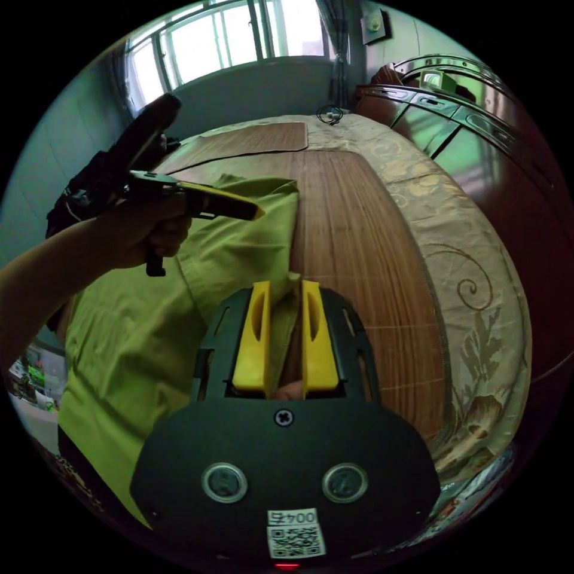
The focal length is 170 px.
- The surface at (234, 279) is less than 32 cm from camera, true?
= yep
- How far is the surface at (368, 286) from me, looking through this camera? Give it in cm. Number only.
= 20.0
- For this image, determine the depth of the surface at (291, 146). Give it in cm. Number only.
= 45.5
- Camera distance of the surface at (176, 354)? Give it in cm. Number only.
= 17.3
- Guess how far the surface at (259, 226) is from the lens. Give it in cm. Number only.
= 25.5
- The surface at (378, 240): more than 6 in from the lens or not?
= yep
